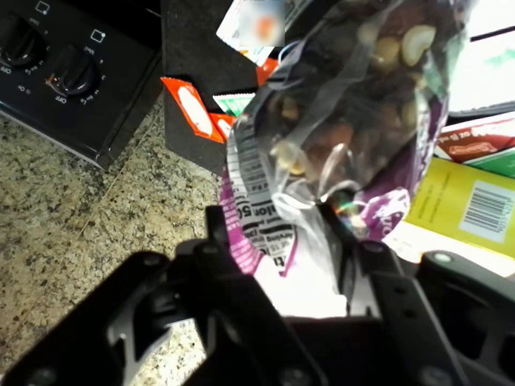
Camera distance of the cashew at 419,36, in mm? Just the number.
147
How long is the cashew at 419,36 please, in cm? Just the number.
1.6
